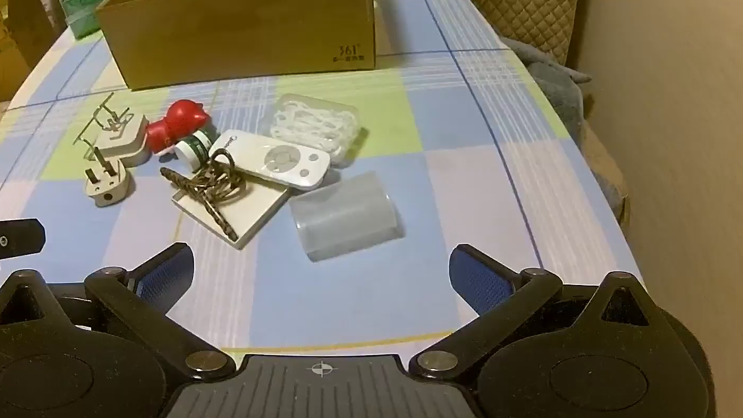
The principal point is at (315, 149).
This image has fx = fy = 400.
> position of the red figurine wrt camera, x right, y down, z forward, units cm?
(-13.7, -3.6, 38.1)
> xyz of the frosted cup relative to the camera, in cm, axes x right, y down, z forward.
(2.4, 4.7, 29.5)
> From the gripper camera's point of view, where exactly is the white remote? Please answer with x, y, z in cm using the axes x right, y down, z forward.
(-3.3, 0.8, 33.8)
